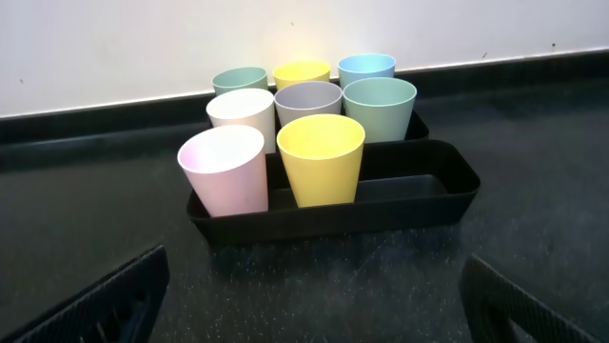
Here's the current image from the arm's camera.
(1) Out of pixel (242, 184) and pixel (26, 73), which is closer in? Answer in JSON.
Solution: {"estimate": "pixel (242, 184)"}
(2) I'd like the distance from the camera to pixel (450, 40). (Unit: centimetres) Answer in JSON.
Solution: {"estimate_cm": 44.9}
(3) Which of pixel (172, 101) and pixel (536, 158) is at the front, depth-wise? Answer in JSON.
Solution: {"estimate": "pixel (536, 158)"}
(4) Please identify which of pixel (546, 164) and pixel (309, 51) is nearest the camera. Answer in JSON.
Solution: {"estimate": "pixel (546, 164)"}
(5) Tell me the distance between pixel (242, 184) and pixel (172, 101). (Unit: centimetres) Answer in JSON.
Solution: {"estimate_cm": 30.1}
